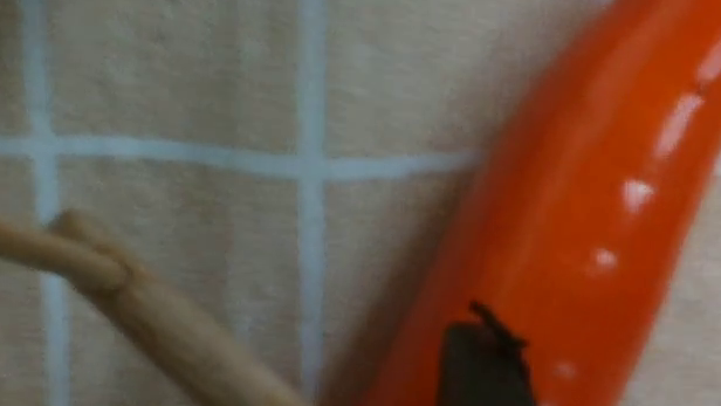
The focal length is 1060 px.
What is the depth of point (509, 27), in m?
0.137
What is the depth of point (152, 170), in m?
0.147
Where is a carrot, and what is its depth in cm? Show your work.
Pixel: (594, 174)
Opposite edges: (474, 181), (665, 295)
Size in pixels = sqrt((665 - 474)**2 + (295 - 181)**2) = 222 px
Actual size ~ 2.5 cm
Distance = focal length * actual size / size in pixels = 1060 * 2.5 / 222 = 11.9 cm
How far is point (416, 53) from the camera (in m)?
0.139
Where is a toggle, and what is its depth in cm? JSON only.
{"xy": [194, 362], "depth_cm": 10.4}
